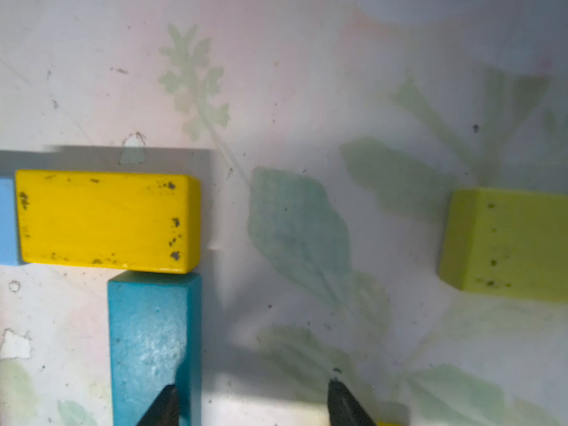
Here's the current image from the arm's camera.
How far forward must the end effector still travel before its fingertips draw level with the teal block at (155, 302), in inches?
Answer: Close to 0.5in.
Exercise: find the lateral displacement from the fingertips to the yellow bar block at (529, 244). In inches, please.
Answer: Best guess: 3.2in to the right.
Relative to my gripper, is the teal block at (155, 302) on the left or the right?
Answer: The teal block at (155, 302)? left.
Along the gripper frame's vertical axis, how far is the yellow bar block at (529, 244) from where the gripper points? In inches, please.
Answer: Move 1.9in up.
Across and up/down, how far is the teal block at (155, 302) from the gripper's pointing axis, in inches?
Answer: Move the gripper 1.2in to the left and 1.0in up.
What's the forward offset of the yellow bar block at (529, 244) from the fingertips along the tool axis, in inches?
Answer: Around 0.3in forward.
